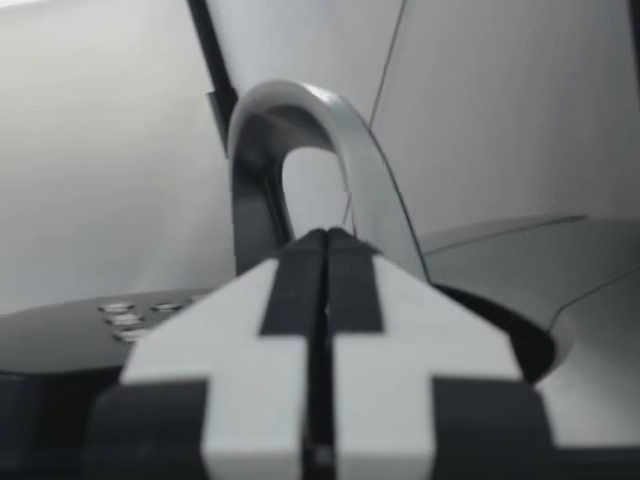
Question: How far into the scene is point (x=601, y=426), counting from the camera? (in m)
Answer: 0.155m

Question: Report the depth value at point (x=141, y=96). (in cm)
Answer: 86.3cm

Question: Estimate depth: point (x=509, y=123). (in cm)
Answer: 40.2cm

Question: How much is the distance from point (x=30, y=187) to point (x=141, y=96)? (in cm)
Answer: 19.0cm

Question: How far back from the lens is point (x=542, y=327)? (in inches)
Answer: 7.9in

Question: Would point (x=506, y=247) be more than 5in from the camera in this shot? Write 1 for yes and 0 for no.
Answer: 1

